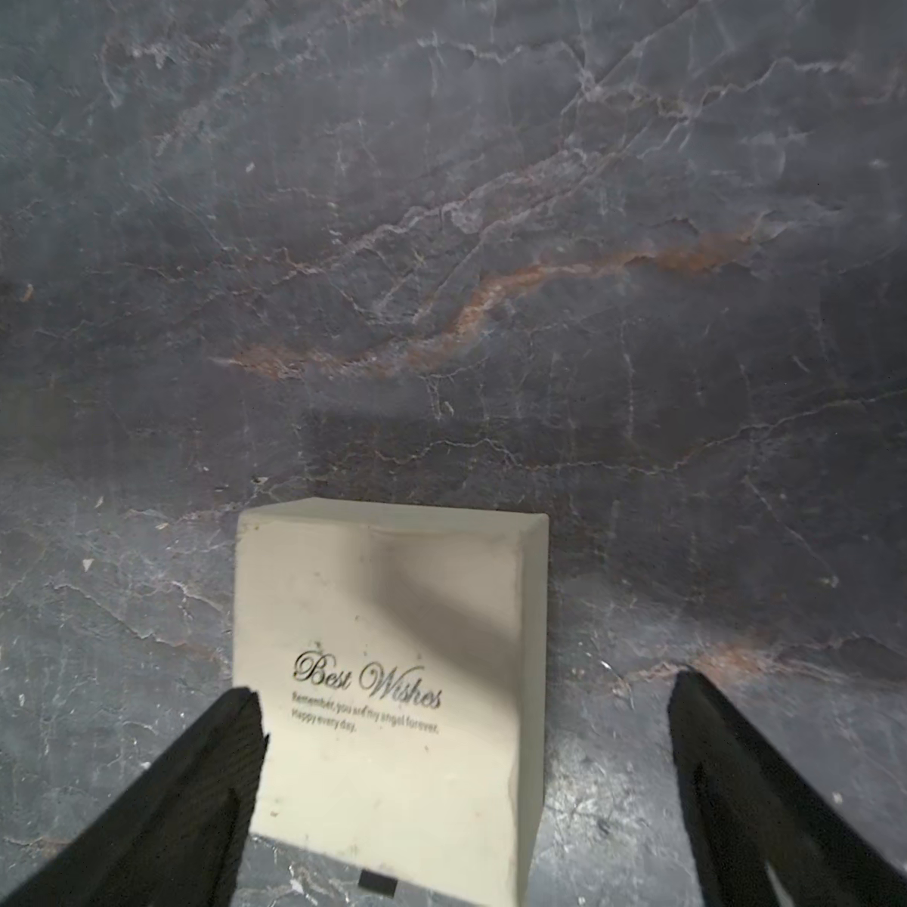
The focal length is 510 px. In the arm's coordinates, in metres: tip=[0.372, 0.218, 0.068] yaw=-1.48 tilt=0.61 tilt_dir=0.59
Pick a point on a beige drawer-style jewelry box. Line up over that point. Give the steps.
Beige drawer-style jewelry box: pixel (385, 667)
Going straight down, the gripper lands at: (488, 686)
Error right in the picture ≈ -0.026 m
Error up in the picture ≈ 0.001 m
Picture right, in the arm's axes = (cos(yaw), sin(yaw)) = (cos(-1.48), sin(-1.48)) = (0.091, -0.996)
Picture up, in the arm's axes = (-sin(yaw), cos(yaw)) = (0.996, 0.091)
Move = error right · picture right + error up · picture up = -0.026 · (0.091, -0.996) + 0.001 · (0.996, 0.091) = (-0.001, 0.026) m
Goal = tip + move = (0.372, 0.218) + (-0.001, 0.026) = (0.371, 0.244) m
Distance to move = √((-0.001)² + 0.026²) = 0.026 m
Lined up before the move (within 0.02 m)? 0.026 ≥ 0.02, so no
